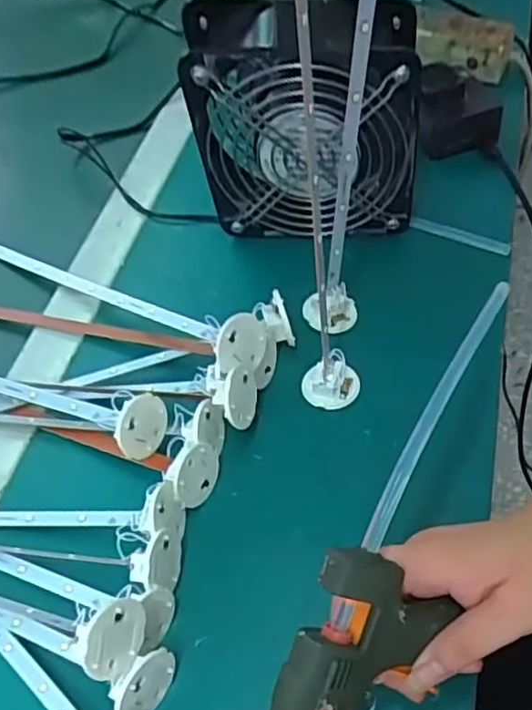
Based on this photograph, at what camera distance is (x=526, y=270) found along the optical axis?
4.840ft

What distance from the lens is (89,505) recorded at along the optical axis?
0.403 meters

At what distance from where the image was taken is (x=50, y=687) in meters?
0.321

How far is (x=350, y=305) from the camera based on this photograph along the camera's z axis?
48.4cm

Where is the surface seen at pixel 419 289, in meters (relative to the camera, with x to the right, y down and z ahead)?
(0.120, -0.048, 0.504)

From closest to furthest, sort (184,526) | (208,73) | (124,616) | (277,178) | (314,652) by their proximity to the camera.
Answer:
1. (314,652)
2. (124,616)
3. (184,526)
4. (208,73)
5. (277,178)

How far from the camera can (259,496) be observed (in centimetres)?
40.0

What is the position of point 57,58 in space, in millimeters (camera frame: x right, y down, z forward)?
(-202, -289, 801)

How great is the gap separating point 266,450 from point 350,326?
0.395 ft

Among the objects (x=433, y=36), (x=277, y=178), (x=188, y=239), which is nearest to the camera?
(x=277, y=178)

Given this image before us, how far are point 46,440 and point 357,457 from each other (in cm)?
19.7

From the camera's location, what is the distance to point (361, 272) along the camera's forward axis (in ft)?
1.652

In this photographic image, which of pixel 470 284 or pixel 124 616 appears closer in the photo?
pixel 124 616

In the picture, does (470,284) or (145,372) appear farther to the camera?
(470,284)

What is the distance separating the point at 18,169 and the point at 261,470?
39.4 cm

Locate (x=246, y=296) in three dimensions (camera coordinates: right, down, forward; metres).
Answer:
(-0.011, -0.038, 0.508)

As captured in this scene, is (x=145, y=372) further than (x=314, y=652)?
Yes

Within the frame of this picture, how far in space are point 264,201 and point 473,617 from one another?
0.348 meters

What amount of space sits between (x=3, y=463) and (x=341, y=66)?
31.5cm

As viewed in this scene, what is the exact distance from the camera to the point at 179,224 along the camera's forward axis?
0.567 metres

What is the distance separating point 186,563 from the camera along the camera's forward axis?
14.49 inches

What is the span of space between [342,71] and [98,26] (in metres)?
0.445

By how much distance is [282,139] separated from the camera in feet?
1.533
